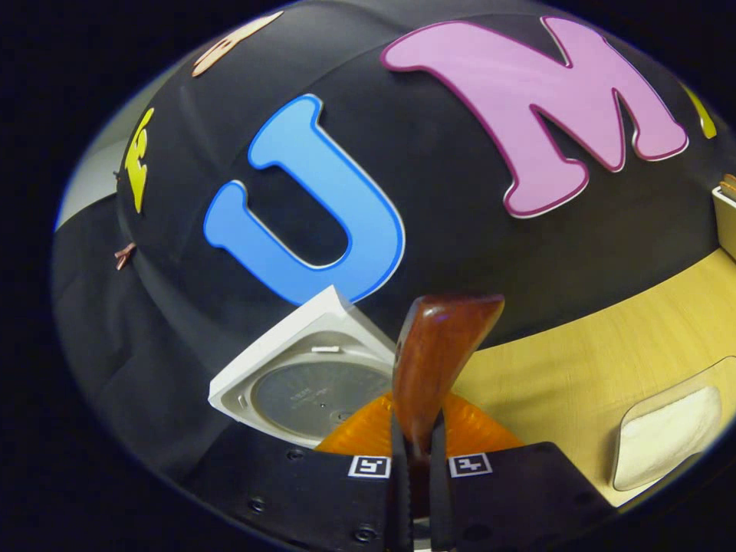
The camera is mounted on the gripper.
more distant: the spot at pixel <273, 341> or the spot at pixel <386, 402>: the spot at pixel <273, 341>
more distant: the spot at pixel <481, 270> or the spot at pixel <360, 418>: the spot at pixel <481, 270>
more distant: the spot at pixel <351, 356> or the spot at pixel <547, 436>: the spot at pixel <547, 436>
